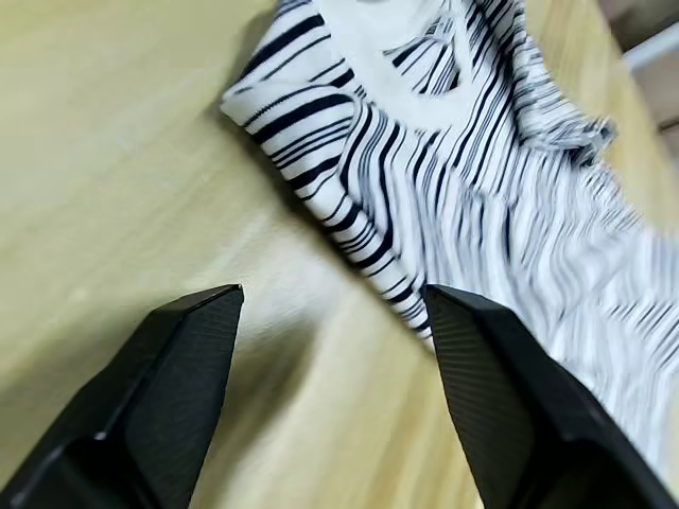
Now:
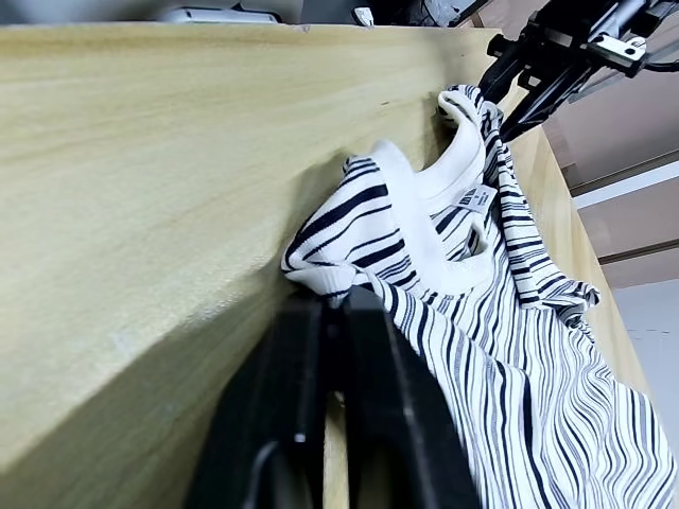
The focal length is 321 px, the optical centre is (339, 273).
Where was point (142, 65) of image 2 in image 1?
out of view
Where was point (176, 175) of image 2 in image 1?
[134, 26]
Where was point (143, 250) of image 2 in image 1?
[122, 82]
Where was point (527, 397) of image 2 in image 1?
[507, 221]
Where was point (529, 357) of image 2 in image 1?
[524, 198]
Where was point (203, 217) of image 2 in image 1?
[163, 59]
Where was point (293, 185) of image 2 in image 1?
[240, 30]
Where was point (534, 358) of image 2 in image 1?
[529, 199]
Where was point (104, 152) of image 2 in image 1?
[78, 13]
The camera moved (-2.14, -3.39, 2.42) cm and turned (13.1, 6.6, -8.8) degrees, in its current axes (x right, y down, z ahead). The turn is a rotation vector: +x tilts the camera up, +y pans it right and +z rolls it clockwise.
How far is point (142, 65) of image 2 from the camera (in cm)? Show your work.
Same point in image 1: out of view, so can't triangulate
Estimated depth ~ 7.2 cm
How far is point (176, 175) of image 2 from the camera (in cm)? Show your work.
Same point in image 1: (134, 26)
Lens distortion: small
Without the rotation = (134, 26) rotated by (-13.1, -6.6, 8.8) degrees = (146, 87)
Parallax in y = 87 - 175 = -88 px
Pixels from centre = 87 - 273 = -186 px
Depth = (focal length * move down - pixels from centre * move ahead) / parallax = (321 * (-3.39) - (-186) * 2.42) / (-88) = (-1088.19 - (-450.12)) / (-88) = -638.07 / (-88) = 7.3 cm
